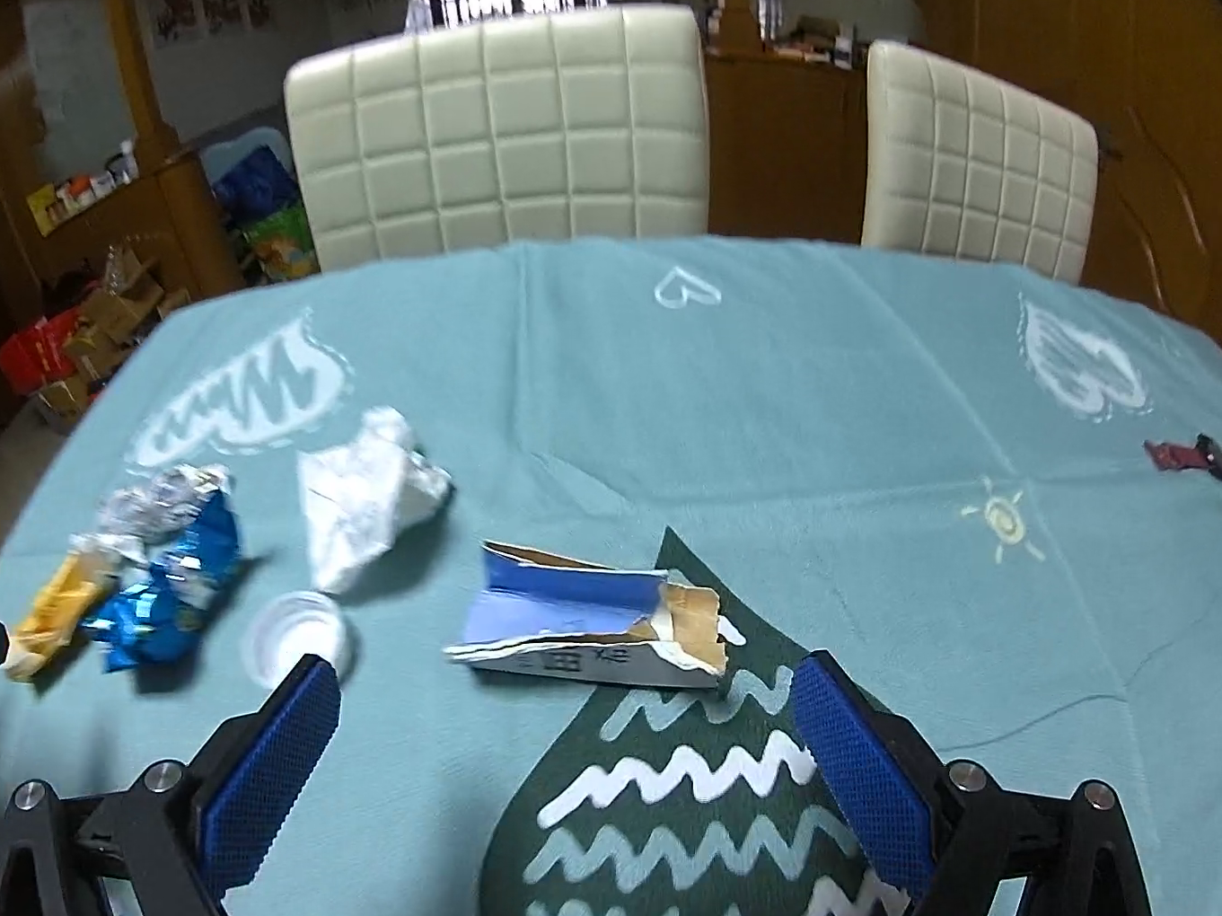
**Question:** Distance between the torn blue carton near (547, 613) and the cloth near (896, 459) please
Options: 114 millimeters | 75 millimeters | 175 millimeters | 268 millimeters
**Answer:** 175 millimeters

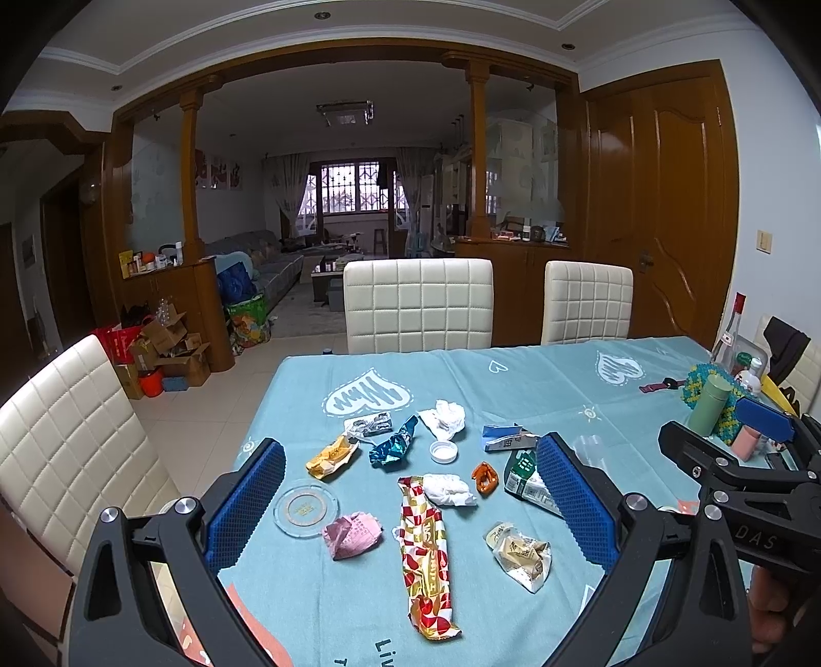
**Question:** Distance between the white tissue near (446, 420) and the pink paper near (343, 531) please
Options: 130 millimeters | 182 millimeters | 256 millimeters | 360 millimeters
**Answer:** 256 millimeters

